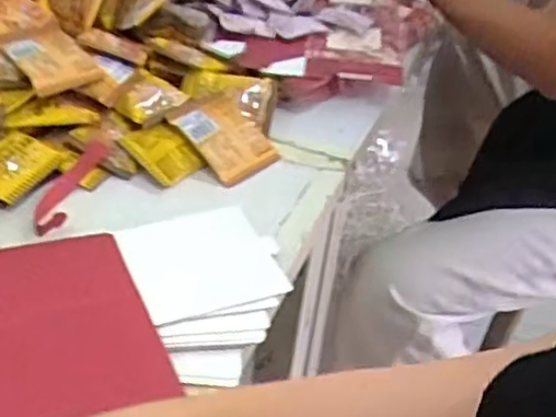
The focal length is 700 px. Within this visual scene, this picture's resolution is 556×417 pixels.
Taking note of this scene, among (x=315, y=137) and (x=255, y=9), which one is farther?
(x=255, y=9)

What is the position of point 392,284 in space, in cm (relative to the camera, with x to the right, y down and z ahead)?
(13.6, 9.1, 85.4)

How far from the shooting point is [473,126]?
4.607ft

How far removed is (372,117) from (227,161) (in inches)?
7.48

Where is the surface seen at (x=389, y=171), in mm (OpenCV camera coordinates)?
(299, -101, 1946)

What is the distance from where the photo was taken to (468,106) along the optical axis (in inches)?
54.95

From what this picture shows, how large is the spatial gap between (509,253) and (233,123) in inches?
16.31

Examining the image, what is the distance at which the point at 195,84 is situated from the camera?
682 millimetres

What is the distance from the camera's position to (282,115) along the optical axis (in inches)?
27.57

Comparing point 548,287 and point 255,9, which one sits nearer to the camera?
point 255,9

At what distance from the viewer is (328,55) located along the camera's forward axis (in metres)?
0.749

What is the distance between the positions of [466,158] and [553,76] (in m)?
0.693

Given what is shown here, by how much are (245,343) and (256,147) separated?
22.5 cm

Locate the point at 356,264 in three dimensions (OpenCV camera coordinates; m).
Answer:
(0.099, 0.072, 0.911)

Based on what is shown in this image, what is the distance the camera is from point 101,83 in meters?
0.631

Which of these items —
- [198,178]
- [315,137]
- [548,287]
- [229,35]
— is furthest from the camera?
[548,287]

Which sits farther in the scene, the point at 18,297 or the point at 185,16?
the point at 185,16

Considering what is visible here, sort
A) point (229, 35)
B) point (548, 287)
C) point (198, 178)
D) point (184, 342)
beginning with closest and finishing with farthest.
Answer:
point (184, 342)
point (198, 178)
point (229, 35)
point (548, 287)

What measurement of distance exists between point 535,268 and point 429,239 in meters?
0.128

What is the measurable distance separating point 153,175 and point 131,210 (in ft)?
0.135

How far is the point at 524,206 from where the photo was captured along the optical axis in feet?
2.985

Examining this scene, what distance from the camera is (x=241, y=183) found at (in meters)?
0.612

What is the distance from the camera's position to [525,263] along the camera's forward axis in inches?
34.26
